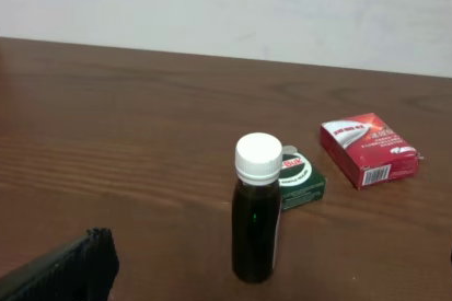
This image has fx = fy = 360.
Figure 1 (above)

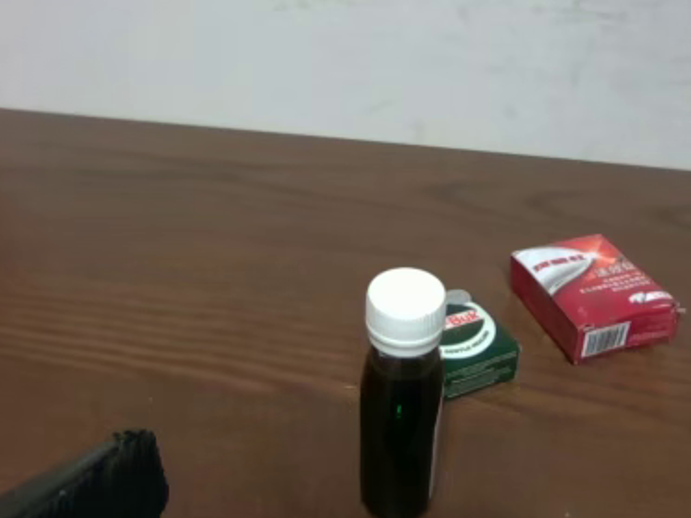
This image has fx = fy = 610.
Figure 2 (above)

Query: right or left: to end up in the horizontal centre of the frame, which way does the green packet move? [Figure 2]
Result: left
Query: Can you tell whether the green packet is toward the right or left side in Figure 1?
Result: right
